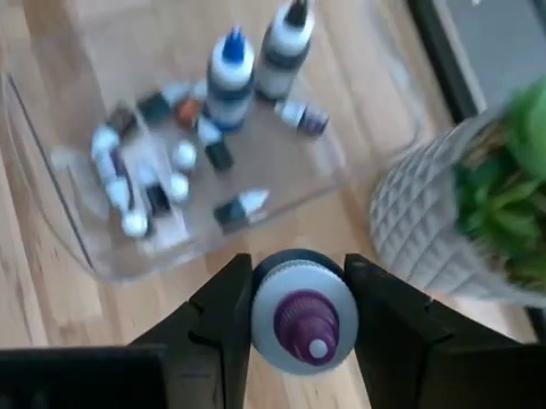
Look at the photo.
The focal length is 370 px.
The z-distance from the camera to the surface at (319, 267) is 3.5 in.
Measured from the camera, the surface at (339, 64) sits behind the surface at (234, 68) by 4.9 in.
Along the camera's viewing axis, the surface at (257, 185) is 12.9 in out.
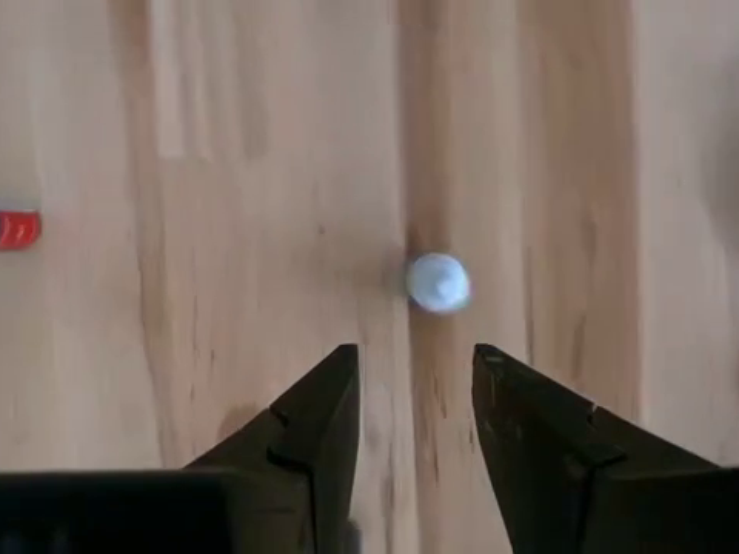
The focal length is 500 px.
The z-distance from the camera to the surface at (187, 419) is 7.3 in.
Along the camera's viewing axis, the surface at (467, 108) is 7.2 in out.
